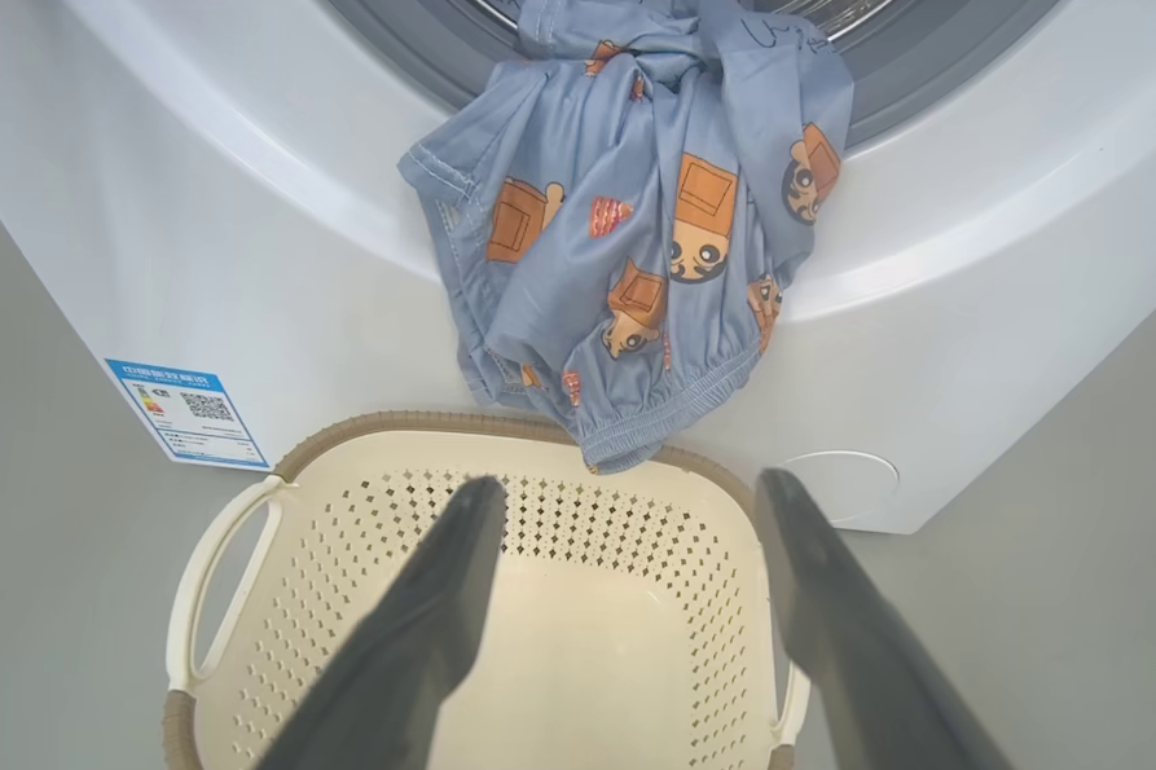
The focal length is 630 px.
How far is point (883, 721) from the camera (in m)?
0.06
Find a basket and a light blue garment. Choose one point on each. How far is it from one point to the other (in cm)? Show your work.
Basket: at (611, 752), depth ~ 39.6 cm
Light blue garment: at (623, 183), depth ~ 26.3 cm
Difference across the image ~ 31.7 cm
Depth difference = 39.6 - 26.3 = 13.3 cm
Distance = sqrt(difference across the image**2 + depth difference**2) = sqrt(31.7**2 + 13.3**2) = 34.4 cm
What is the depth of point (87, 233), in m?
0.29
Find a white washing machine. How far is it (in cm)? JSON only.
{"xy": [1111, 70], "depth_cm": 24.5}
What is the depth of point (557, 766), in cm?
38.7
